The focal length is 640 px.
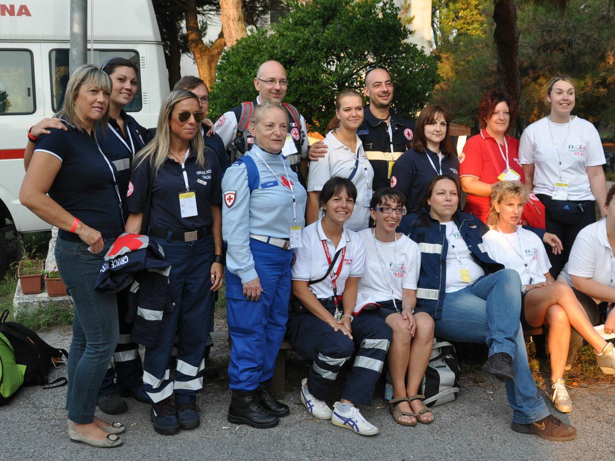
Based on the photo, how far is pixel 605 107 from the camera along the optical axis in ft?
70.4

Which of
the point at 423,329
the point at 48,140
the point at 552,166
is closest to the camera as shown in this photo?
the point at 48,140

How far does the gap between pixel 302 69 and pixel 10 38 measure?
298 cm

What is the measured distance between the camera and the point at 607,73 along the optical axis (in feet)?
63.5

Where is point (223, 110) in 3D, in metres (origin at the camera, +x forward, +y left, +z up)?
(6.42, 0.83, 1.20)

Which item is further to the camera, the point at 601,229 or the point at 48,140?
the point at 601,229

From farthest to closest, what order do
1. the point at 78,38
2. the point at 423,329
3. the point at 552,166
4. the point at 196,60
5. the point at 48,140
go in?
the point at 196,60
the point at 78,38
the point at 552,166
the point at 423,329
the point at 48,140

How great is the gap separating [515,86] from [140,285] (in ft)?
16.1

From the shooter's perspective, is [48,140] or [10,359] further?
[10,359]

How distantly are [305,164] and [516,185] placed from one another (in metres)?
1.48

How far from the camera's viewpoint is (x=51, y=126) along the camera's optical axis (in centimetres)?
326

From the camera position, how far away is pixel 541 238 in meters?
4.68

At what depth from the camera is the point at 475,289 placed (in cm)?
417

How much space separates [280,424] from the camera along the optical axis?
3801 mm

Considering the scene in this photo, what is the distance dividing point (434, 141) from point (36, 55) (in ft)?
14.5

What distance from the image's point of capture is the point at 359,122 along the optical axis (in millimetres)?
4445

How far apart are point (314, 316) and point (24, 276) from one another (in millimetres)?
3055

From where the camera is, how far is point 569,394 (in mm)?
4112

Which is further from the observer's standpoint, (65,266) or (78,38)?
(78,38)

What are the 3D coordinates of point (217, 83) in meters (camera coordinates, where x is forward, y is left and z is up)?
(6.61, 0.92, 1.51)

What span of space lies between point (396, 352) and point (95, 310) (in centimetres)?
173

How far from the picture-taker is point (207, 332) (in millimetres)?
3910

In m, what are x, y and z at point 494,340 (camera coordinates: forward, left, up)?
(3.76, -1.11, -0.66)
